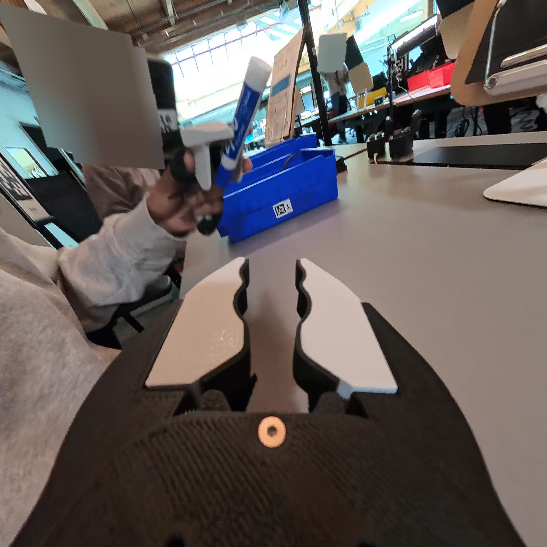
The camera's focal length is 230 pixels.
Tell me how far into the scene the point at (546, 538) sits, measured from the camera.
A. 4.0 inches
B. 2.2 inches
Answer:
A
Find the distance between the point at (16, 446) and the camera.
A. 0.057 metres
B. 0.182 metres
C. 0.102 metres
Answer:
B
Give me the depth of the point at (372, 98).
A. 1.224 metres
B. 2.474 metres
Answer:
B
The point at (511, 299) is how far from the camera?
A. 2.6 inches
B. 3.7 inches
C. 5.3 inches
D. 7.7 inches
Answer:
D
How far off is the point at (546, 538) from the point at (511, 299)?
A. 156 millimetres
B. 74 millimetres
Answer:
A
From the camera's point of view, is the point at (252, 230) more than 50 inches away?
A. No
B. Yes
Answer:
A
